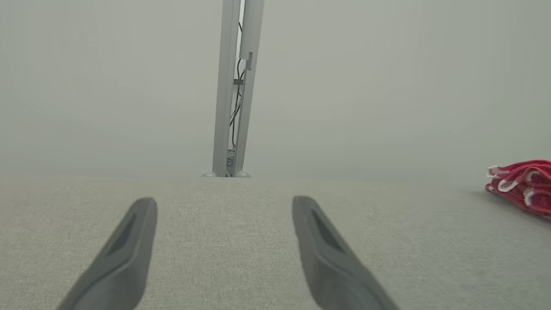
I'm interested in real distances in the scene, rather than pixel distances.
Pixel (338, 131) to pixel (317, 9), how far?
10.3 in.
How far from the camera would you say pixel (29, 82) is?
23.4 in.
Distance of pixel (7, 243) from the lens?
10.6 in.
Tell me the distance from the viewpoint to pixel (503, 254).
14.7 in.
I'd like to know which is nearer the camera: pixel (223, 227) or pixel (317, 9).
Pixel (223, 227).
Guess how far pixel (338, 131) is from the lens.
31.6 in.
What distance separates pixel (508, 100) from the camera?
33.4 in.
